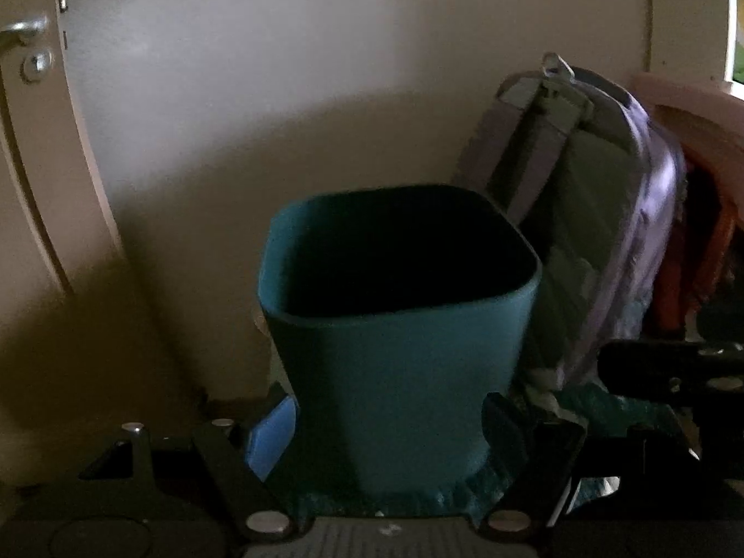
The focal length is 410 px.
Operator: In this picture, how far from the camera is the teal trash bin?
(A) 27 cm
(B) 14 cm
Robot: (A)
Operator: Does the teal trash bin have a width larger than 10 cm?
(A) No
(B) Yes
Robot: (B)
